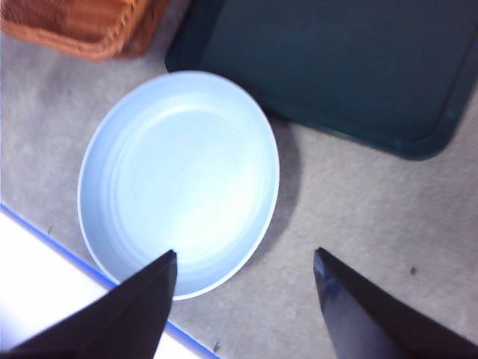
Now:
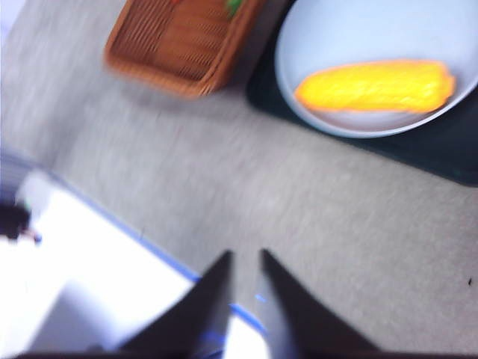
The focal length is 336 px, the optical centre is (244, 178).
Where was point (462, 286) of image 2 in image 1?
[404, 276]
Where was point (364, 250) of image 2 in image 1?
[297, 238]
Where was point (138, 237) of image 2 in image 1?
[45, 236]
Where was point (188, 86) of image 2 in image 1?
[88, 50]
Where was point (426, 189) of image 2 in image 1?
[363, 166]
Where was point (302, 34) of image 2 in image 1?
out of view
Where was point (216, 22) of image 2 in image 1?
out of view
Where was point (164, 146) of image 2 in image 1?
[75, 128]
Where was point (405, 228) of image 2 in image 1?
[342, 211]
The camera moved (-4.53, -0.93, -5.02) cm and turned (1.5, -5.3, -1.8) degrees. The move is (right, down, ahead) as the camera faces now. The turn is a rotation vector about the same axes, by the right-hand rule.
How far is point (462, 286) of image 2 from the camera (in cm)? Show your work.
Same point in image 1: (404, 276)
Lens distortion: small
Without the rotation = (404, 276) rotated by (-1.5, 5.3, 1.8) degrees = (442, 297)
Parallax in x = 442 − 462 = -20 px
Pixels from centre = 442 − 244 = 198 px
Depth = (focal length × move right − pixels from centre × move ahead) ÷ parallax = (336 × (-4.53) − 198 × (-5.02)) ÷ (-20) = (-1522.08 − (-993.96)) ÷ (-20) = -528.12 ÷ (-20) = 26.4 cm
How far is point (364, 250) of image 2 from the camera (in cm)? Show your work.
Same point in image 1: (297, 238)
Lens distortion: small
Without the rotation = (297, 238) rotated by (-1.5, 5.3, 1.8) degrees = (328, 251)
Parallax in x = 328 − 364 = -36 px
Pixels from centre = 328 − 244 = 84 px
Depth = (focal length × move right − pixels from centre × move ahead) ÷ parallax = (336 × (-4.53) − 84 × (-5.02)) ÷ (-36) = (-1522.08 − (-421.68)) ÷ (-36) = -1100.4 ÷ (-36) = 30.6 cm
